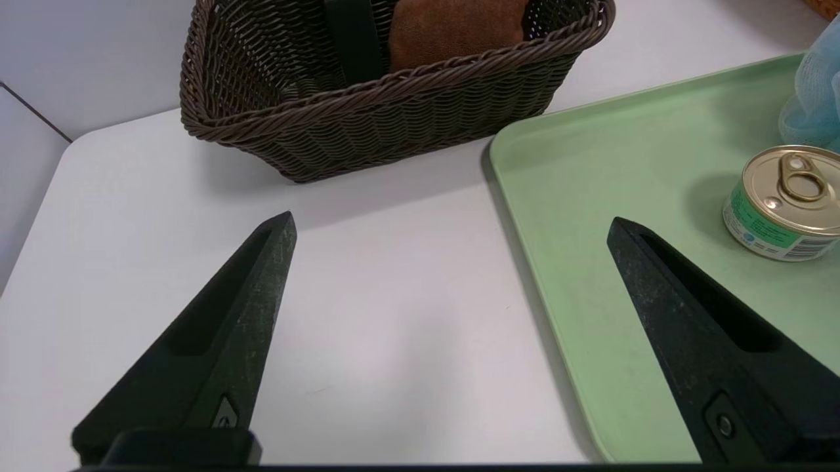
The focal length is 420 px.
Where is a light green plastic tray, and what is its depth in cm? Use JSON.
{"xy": [637, 156], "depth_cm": 32.2}
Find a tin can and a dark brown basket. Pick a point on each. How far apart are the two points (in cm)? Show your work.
Tin can: at (783, 205), depth ≈ 24.3 cm
Dark brown basket: at (266, 67), depth ≈ 40.6 cm
Difference in the image plane ≈ 38.7 cm
Depth difference = 40.6 - 24.3 = 16.3 cm
Straight-line distance = √(difference in the image plane² + depth difference²) = √(38.7² + 16.3²) = 42.0 cm
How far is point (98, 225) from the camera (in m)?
0.383
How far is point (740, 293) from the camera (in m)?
0.254
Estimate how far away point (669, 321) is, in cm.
9.2
